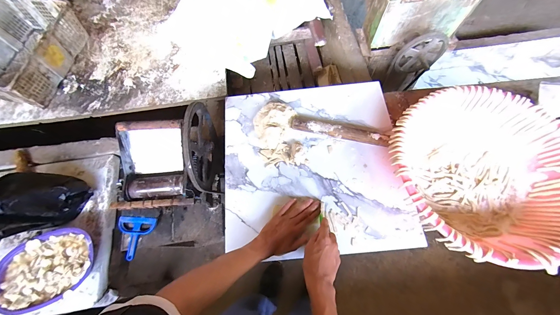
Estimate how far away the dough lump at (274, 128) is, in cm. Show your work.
Edges: (274, 101), (274, 149)
Physical size ≈ 14.1 cm
Apparent size = 149 - 101 = 48 px
Focal length ≈ 240 px
Distance from the camera = focal length × physical size / apparent size = 240 × 14.1 / 48 = 70.5 cm
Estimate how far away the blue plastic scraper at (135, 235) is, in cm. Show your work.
Edges: (130, 216), (130, 261)
Physical size ≈ 15.7 cm
Apparent size = 261 - 216 = 45 px
Distance from the camera = focal length × physical size / apparent size = 240 × 15.7 / 45 = 83.7 cm
